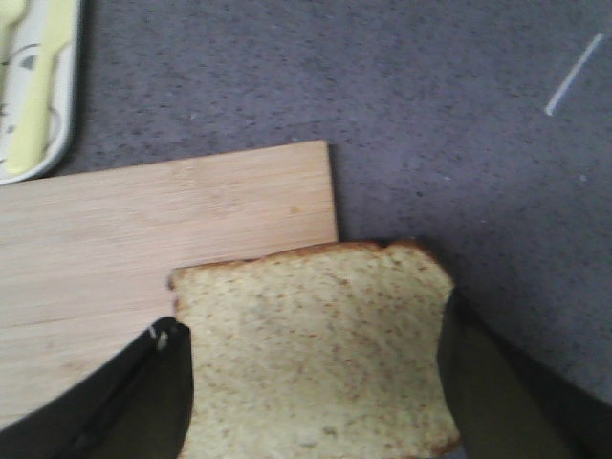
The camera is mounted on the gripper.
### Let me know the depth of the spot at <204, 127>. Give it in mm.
309

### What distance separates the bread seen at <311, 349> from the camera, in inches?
9.3

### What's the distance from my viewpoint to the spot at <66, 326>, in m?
0.257

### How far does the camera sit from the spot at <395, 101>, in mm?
308

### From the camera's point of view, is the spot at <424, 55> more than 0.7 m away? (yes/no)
No

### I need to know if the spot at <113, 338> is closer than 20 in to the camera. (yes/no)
Yes

